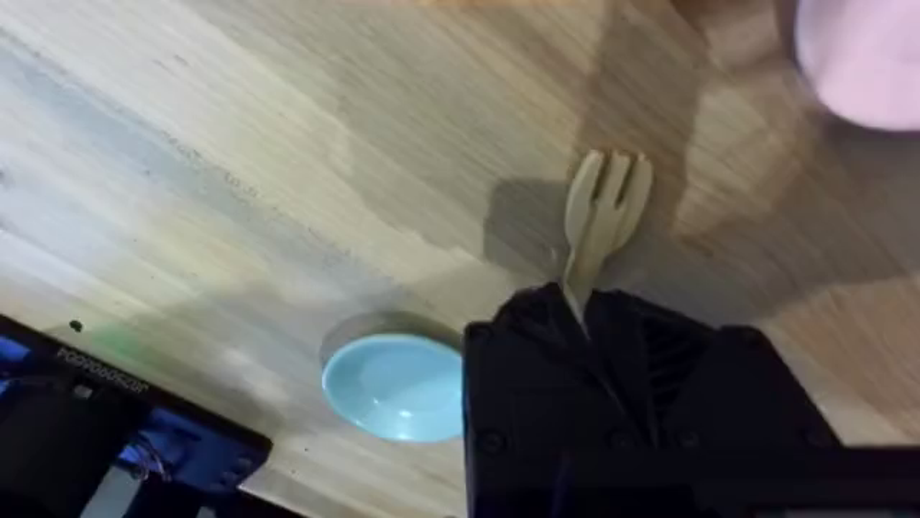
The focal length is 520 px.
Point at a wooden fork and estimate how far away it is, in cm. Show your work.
Location: (604, 202)
Edges: (563, 220), (623, 244)
Size in the image = √((623 - 563)² + (244 - 220)²) = 65 px
Physical size ≈ 2.6 cm
Depth = focal length × physical size / size in the image = 520 × 2.6 / 65 = 20.8 cm
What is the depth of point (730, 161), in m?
0.172
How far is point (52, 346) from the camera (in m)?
0.259
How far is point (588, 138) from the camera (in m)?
0.172
